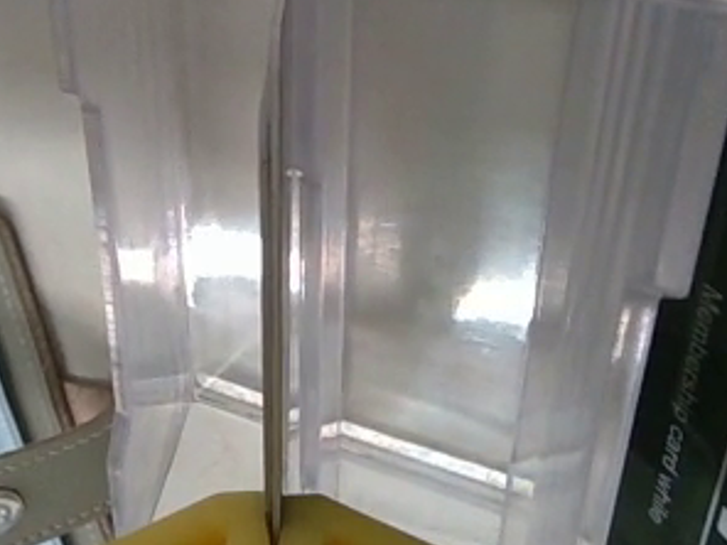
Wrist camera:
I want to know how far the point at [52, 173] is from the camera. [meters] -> 0.177 m
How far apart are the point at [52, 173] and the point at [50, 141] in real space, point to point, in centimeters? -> 0.7 cm
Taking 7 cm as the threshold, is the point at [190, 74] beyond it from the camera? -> yes
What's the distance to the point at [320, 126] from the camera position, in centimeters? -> 14.2 cm
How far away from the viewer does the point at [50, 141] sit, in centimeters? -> 17.3 cm
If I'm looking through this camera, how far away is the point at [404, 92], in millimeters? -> 137 mm
